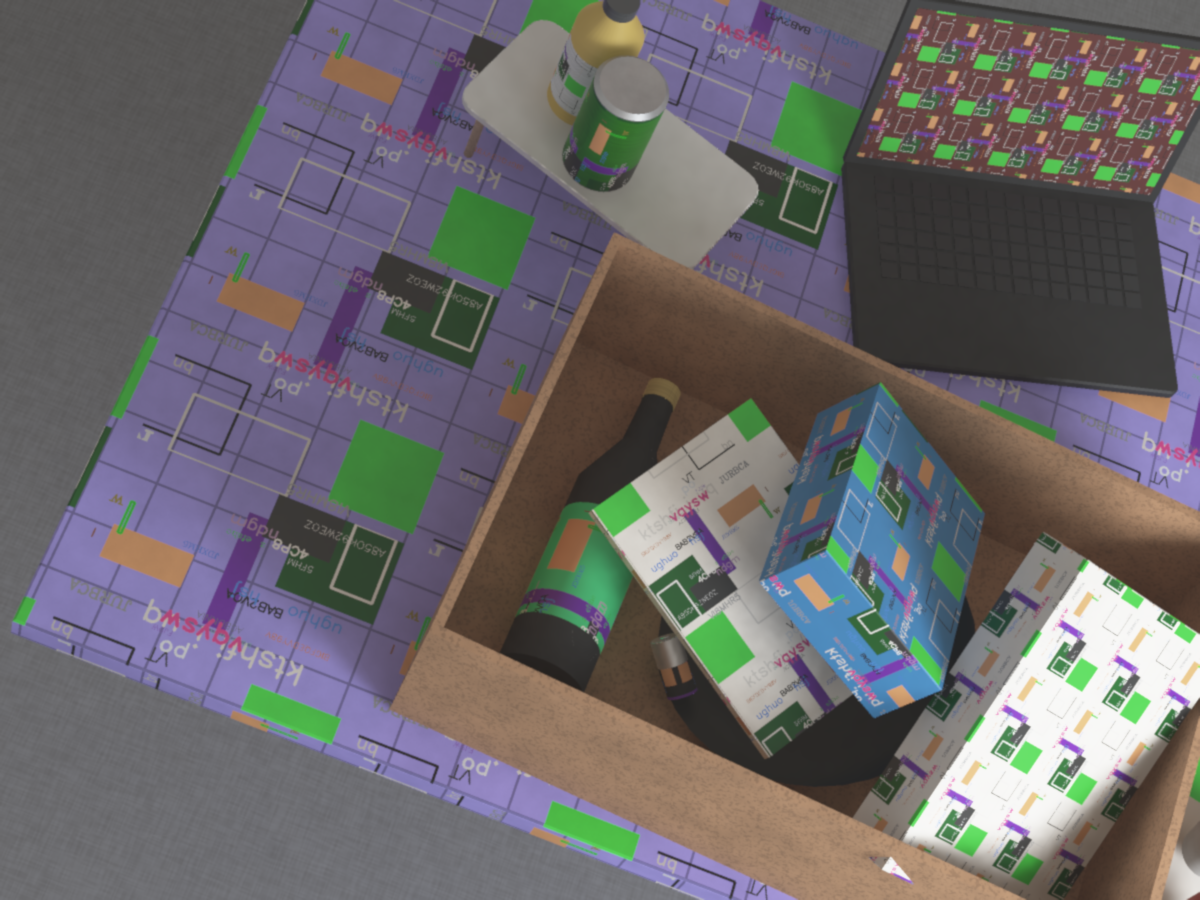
closer one (the laptop at pixel (1018, 197), the spot at (886, 748)): The spot at (886, 748).
range to the box at pixel (875, 551): 1.89 m.
the can at pixel (615, 123)–the box at pixel (875, 551) distance: 0.44 m.
